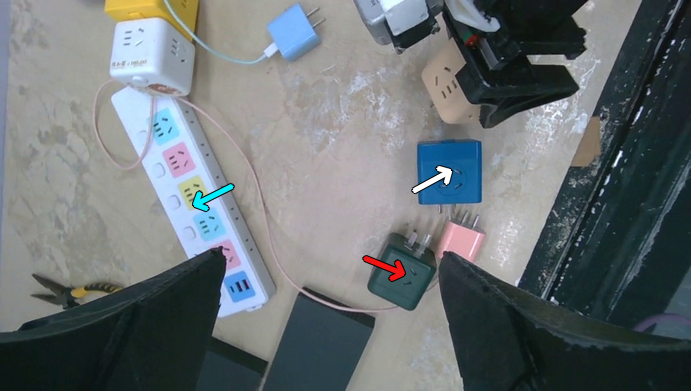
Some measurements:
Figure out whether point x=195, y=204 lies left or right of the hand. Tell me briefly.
Left.
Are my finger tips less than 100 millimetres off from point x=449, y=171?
nope
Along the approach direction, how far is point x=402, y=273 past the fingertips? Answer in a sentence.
I'd say 101 millimetres.
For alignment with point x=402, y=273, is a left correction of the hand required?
nope
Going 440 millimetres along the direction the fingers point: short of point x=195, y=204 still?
nope
